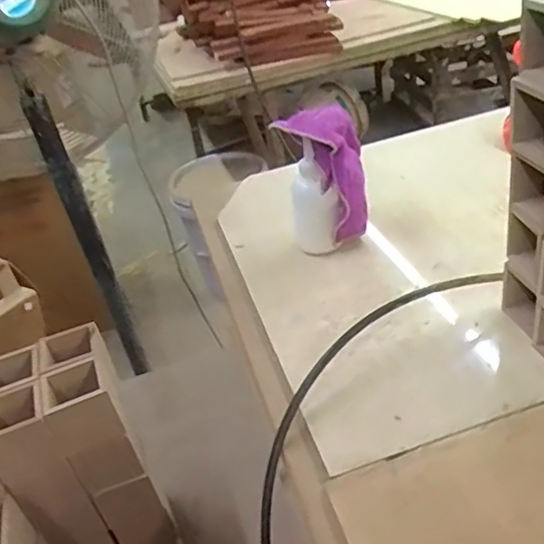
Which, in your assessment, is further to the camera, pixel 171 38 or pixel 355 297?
pixel 171 38

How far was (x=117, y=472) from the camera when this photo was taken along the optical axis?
62.8cm

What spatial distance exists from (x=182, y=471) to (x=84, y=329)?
327mm

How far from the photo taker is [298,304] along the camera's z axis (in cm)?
69.0

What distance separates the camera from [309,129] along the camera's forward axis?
680 millimetres

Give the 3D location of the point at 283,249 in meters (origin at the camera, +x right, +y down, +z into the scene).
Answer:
(0.015, -0.029, 0.780)

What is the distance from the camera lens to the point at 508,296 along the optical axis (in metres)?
0.607

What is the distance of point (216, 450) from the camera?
2.949 feet

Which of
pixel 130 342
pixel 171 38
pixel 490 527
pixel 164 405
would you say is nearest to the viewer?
pixel 490 527

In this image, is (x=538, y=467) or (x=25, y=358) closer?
(x=538, y=467)

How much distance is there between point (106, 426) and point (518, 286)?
433mm

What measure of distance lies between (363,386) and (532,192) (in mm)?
238

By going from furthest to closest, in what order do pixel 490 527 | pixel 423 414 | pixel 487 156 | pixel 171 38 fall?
pixel 171 38 > pixel 487 156 > pixel 423 414 > pixel 490 527

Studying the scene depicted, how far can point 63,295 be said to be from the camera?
1825 millimetres

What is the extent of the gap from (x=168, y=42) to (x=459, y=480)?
1.807 m

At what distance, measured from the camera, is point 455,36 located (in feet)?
5.394

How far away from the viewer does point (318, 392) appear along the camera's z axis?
56.4cm

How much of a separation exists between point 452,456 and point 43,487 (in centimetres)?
39.4

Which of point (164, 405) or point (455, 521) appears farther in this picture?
point (164, 405)

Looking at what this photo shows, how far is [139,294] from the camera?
1947 mm

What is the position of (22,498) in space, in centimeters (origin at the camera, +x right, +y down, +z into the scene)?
(-24.4, 22.2, 59.6)

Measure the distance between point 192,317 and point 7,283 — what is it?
824mm

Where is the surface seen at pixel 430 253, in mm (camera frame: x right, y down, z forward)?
(191, -22, 720)
